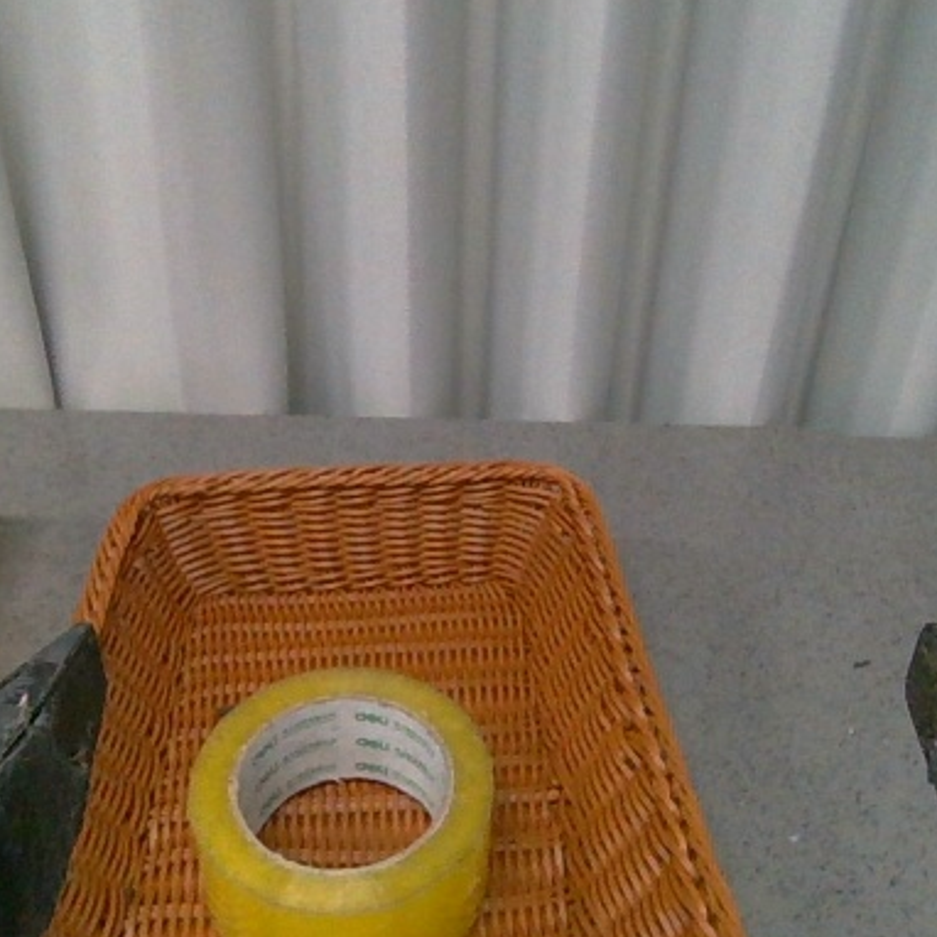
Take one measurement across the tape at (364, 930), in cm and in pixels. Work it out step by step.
Real size ≈ 10.1 cm
Opposite edges: (195, 833), (489, 833)
Size in pixels = 489 - 195 = 294 px
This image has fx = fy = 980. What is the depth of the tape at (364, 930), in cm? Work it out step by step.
Depth = focal length · real size / size in pixels = 980 · 10.1 / 294 = 33.7 cm
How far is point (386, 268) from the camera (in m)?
0.661
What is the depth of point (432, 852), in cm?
32.8
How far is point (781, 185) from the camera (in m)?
0.624
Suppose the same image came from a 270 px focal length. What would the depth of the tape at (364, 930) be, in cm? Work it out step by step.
Depth = focal length · real size / size in pixels = 270 · 10.1 / 294 = 9.3 cm
